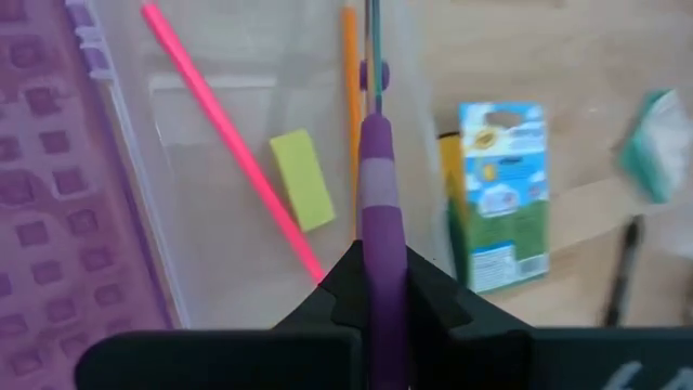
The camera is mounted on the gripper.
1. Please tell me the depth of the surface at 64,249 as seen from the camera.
About 144 millimetres
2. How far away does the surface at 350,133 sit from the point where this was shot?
About 195 millimetres
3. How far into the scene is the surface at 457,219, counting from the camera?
About 204 millimetres
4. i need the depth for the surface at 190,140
About 161 millimetres
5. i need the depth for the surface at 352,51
About 189 millimetres
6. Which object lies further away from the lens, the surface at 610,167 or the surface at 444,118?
The surface at 610,167
